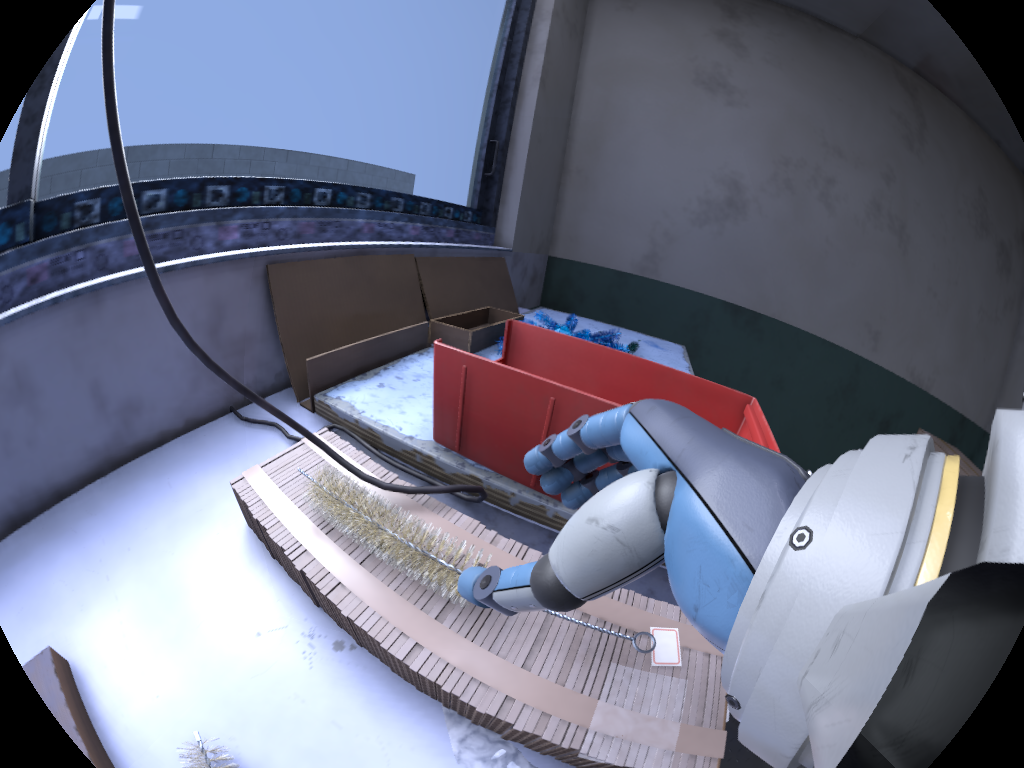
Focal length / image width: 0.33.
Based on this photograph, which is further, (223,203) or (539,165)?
(539,165)

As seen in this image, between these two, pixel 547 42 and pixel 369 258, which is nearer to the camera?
pixel 369 258

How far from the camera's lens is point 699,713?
0.102 meters

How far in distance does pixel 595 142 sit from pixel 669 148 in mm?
314

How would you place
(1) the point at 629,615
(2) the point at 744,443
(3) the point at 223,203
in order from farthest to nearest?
1. (3) the point at 223,203
2. (1) the point at 629,615
3. (2) the point at 744,443

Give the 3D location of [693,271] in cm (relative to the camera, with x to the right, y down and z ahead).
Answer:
(73.2, -45.4, 119.2)

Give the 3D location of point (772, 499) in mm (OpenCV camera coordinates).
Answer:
(48, 21, 47)

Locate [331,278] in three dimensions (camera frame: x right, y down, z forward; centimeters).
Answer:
(-28.2, -16.5, 46.5)

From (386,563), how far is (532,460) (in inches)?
4.29

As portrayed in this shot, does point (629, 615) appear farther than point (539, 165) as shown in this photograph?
No

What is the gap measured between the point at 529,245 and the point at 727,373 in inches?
38.39

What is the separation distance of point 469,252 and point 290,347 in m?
0.566

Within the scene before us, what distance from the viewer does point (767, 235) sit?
1.005 metres

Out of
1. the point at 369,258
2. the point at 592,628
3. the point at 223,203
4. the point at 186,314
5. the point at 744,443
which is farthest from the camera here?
the point at 369,258

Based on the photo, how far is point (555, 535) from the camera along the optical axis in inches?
11.46

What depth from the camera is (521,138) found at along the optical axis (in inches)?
36.37

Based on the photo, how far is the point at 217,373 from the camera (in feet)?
0.483

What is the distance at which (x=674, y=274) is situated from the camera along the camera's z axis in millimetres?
1230

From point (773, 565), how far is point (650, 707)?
164 millimetres

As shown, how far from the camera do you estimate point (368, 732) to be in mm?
109

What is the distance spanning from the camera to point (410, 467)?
348 mm

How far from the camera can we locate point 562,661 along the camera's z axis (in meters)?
0.140

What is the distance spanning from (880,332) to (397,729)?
1.898 meters
